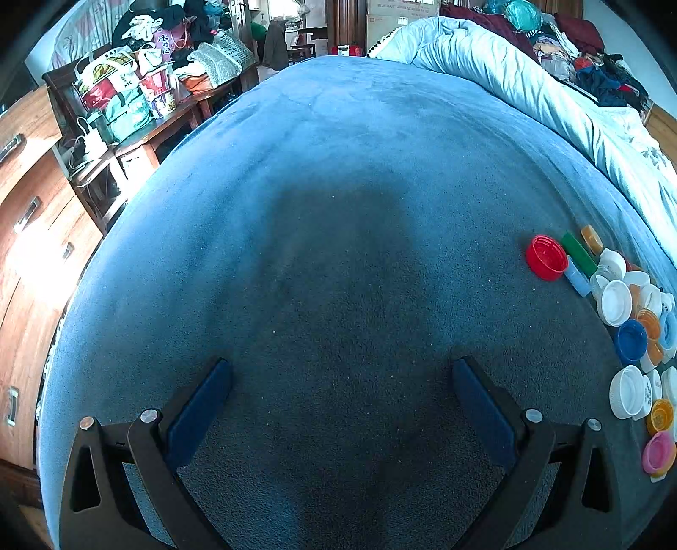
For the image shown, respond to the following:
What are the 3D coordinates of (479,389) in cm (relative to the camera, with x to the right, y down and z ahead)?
(5.0, 3.7, 7.8)

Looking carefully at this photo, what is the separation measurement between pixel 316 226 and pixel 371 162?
8.8 cm

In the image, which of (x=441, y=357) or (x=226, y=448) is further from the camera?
(x=441, y=357)

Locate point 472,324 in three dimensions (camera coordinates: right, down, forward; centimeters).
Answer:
(6.3, 1.8, 11.1)

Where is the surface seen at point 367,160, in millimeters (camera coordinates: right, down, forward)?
(23, -102, 193)

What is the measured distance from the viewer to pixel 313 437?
0.084 m

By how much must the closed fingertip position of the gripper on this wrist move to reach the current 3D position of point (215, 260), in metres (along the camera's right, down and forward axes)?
(-0.068, -0.049, 0.001)

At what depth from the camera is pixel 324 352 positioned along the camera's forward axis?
104 millimetres

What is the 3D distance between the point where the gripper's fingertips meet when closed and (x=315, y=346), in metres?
0.028

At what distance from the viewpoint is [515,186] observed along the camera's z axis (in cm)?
19.1

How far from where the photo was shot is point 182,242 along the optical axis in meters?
0.140

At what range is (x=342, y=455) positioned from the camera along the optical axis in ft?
0.264

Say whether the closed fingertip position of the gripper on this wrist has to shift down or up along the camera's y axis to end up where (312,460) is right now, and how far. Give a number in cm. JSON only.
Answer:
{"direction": "down", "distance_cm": 2.9}

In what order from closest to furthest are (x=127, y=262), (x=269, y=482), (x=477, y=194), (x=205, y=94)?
(x=269, y=482) < (x=127, y=262) < (x=477, y=194) < (x=205, y=94)

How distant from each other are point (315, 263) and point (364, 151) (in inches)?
5.17

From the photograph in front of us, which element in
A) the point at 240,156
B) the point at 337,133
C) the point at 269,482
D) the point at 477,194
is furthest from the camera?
the point at 337,133

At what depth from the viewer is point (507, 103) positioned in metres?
0.490

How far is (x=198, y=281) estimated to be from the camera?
0.123 m

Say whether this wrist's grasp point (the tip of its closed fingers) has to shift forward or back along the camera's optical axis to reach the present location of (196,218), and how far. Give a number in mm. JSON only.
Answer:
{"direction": "forward", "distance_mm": 21}

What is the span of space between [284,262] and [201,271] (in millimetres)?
47

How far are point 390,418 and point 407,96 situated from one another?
0.452 m

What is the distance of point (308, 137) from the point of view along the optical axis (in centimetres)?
21.9

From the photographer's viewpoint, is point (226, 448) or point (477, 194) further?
point (477, 194)

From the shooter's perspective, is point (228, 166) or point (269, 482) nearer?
point (269, 482)

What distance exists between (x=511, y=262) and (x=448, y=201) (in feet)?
0.205

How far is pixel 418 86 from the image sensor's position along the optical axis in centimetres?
40.3

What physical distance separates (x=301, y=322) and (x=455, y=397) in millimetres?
73
